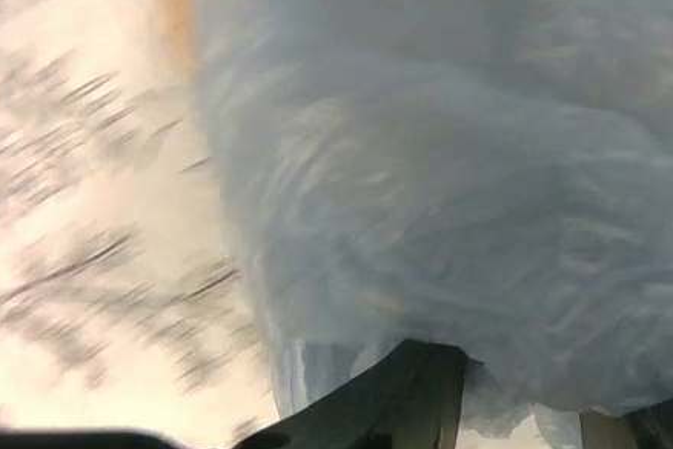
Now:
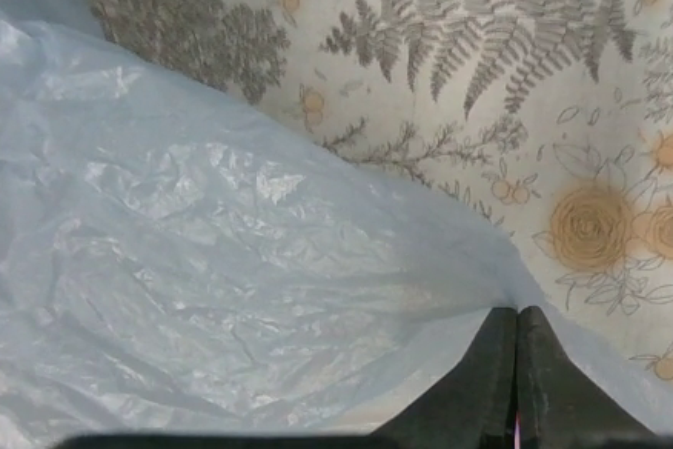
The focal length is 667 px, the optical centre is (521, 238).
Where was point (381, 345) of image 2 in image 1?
out of view
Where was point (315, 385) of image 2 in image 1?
out of view
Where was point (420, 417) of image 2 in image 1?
on the gripper
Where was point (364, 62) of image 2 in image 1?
out of view
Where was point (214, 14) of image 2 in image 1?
out of view
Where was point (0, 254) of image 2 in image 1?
out of view
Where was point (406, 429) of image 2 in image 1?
on the gripper
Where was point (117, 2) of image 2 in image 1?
out of view
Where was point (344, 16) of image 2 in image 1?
out of view
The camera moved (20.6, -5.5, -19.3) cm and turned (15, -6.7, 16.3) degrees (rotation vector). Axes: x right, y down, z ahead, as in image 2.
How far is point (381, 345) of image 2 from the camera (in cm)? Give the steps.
In image 1: out of view, so can't triangulate
Estimated depth: about 22.9 cm
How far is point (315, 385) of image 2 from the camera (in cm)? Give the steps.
In image 1: out of view, so can't triangulate
Estimated depth: about 23.3 cm
